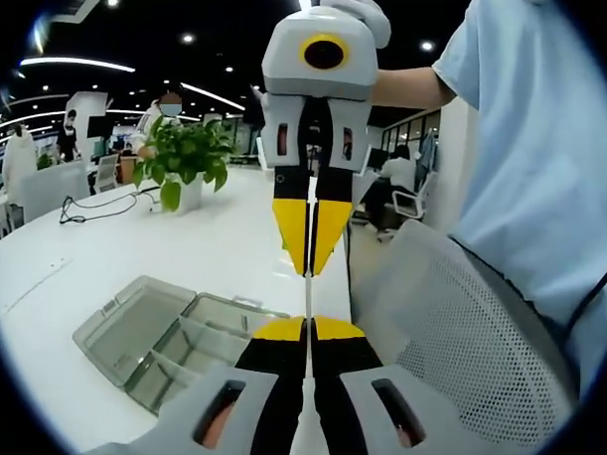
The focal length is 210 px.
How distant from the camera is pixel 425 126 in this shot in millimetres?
3735

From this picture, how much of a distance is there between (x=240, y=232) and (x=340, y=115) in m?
0.435

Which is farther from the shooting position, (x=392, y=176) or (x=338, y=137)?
(x=392, y=176)

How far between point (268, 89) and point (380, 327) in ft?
0.996

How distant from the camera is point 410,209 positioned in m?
2.292

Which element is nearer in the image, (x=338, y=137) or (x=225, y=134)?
(x=338, y=137)

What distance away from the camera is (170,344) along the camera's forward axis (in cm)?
15.7

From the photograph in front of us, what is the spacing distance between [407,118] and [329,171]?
19.167 feet

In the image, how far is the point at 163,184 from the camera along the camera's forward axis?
0.507 m

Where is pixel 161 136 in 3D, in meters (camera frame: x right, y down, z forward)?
(-0.446, -0.282, 0.500)

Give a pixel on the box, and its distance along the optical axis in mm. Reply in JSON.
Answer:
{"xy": [174, 335], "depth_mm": 166}

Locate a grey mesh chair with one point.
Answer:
(451, 326)

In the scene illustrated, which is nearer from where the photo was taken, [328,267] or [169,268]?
[169,268]

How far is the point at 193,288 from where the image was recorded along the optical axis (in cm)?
28.8

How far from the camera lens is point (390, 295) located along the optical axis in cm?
26.7

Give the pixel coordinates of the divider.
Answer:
(307,298)

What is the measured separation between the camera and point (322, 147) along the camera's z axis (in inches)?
5.51

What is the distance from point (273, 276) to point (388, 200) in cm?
252.7

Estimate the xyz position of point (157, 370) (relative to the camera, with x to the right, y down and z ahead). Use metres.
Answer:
(-0.140, 0.137, 0.128)

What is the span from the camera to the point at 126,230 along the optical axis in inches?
15.99
